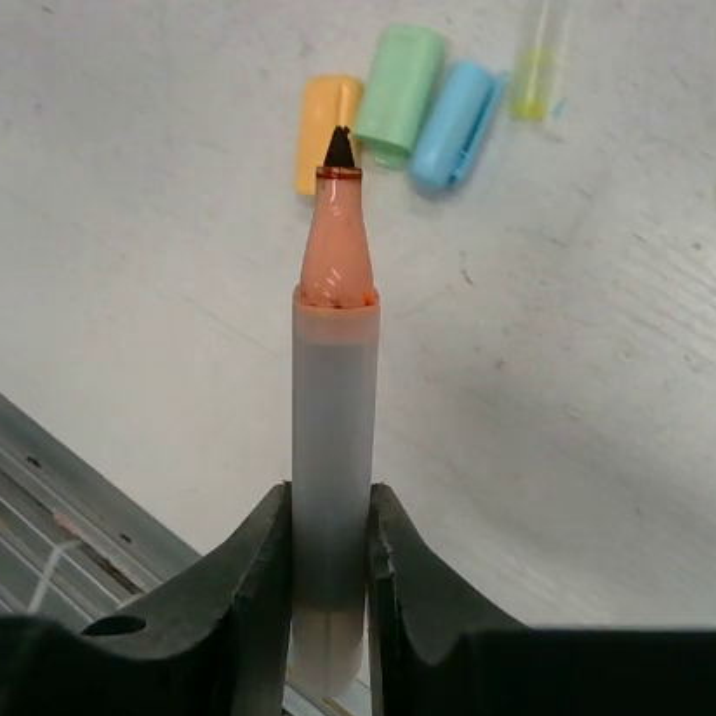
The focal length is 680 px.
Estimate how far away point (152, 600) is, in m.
0.085
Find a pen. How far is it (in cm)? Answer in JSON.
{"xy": [336, 308], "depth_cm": 10.2}
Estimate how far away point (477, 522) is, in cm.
24.6
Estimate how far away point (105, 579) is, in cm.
32.8
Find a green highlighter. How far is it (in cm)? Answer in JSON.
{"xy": [409, 56], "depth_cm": 22.9}
